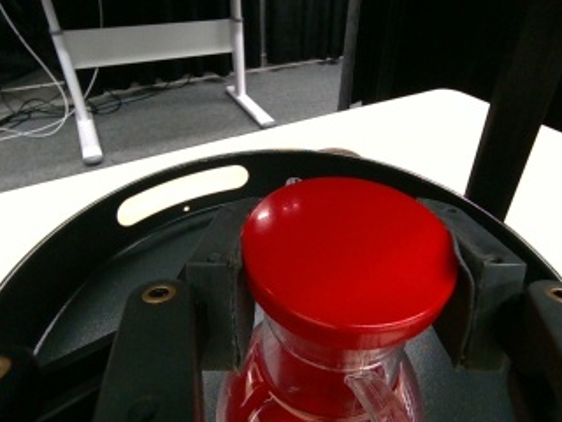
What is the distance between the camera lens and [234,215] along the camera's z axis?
9.6 cm

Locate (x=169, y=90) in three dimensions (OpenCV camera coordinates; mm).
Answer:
(-609, -661, 2130)

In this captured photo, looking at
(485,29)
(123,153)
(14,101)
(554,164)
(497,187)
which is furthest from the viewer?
(14,101)

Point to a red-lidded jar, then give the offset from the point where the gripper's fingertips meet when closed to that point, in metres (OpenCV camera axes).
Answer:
(345, 264), offset (-0.004, 0.003, -0.037)

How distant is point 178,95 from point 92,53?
52.6 cm

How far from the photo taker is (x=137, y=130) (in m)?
1.75

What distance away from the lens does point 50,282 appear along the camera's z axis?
194 millimetres

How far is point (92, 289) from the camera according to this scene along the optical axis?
0.22 metres

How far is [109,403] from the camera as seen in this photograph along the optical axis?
4.9cm

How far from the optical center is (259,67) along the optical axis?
238.4cm

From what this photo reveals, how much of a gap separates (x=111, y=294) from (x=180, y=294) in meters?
0.17

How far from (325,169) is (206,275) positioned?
0.20 meters

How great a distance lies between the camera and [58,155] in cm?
156.6

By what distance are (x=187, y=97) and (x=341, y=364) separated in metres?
2.15

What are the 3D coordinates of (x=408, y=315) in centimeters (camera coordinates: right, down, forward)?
(2.2, 1.8, 6.5)

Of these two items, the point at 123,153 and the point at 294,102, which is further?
the point at 294,102

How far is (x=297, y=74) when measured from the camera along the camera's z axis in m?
2.39

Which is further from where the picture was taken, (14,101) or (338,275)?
(14,101)
